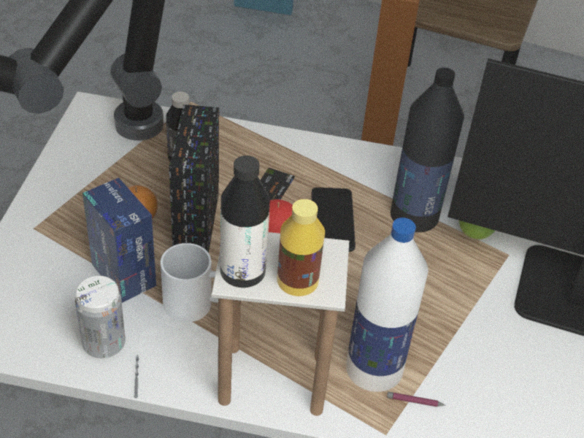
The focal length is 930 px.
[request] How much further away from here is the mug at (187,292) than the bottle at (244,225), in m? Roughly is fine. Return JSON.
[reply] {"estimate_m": 0.3}
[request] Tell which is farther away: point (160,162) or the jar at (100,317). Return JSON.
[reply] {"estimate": "point (160,162)"}
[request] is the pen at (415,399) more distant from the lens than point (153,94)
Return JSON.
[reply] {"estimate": false}
